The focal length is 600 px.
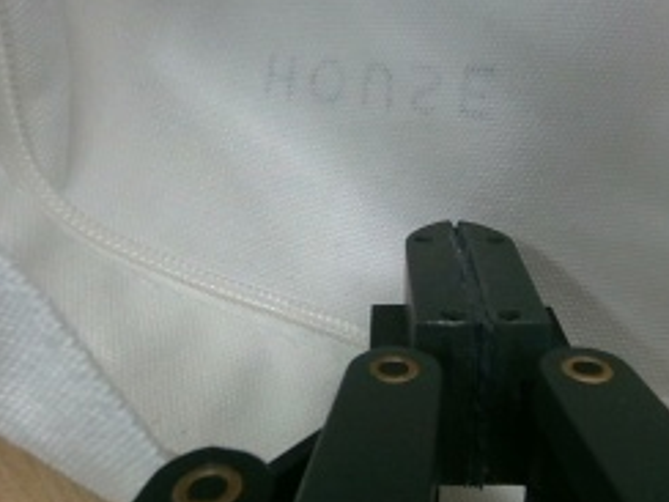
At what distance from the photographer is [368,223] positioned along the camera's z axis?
119 mm

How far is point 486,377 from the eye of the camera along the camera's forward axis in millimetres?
75

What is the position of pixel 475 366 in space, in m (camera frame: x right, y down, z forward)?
(0.018, 0.015, 0.075)

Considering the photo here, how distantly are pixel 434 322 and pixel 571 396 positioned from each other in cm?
1.9

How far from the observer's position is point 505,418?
0.075 meters

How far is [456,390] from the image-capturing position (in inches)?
2.98

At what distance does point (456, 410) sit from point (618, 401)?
2.1 cm

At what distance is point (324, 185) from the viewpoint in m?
0.120

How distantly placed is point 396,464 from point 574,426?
0.74 inches

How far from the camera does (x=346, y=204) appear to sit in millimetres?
120

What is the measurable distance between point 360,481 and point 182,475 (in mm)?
18

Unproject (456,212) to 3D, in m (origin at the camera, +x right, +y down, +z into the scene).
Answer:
(0.023, -0.007, 0.111)

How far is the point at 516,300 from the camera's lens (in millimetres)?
78

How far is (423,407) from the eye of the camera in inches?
2.45

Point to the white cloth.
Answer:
(371, 86)
